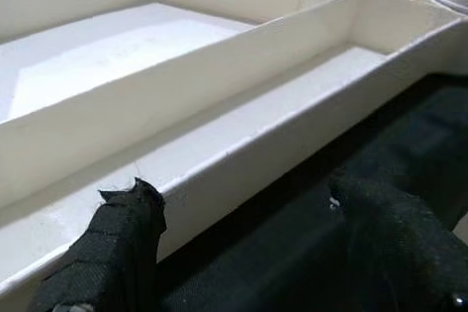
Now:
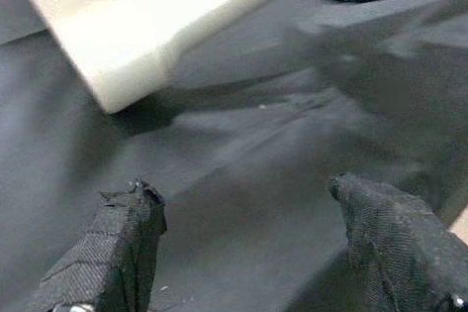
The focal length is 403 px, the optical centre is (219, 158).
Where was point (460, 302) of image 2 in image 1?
on the gripper
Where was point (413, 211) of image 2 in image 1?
on the gripper
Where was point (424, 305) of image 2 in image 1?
on the gripper
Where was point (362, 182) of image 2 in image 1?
on the gripper
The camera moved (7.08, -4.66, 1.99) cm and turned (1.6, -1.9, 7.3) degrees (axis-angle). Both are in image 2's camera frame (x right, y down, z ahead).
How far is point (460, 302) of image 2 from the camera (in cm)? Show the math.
Same point in image 1: it moves with the camera, so can't triangulate
Estimated depth ≈ 6.0 cm
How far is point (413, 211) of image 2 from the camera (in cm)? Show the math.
Same point in image 1: it moves with the camera, so can't triangulate
Estimated depth ≈ 7.9 cm
